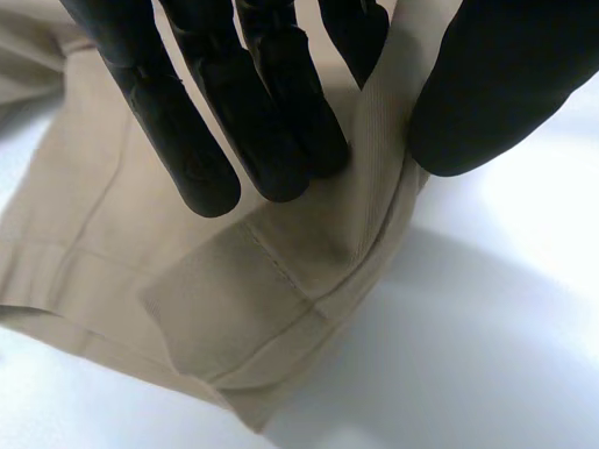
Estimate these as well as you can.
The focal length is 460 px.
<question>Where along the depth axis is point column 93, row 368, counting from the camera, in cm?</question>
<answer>22.6 cm.</answer>
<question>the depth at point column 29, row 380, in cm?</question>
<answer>23.5 cm.</answer>
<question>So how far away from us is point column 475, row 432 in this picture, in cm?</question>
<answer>18.1 cm.</answer>
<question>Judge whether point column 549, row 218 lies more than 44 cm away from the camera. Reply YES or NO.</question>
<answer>NO.</answer>
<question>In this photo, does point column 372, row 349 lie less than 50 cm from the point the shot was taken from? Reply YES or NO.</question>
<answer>YES.</answer>
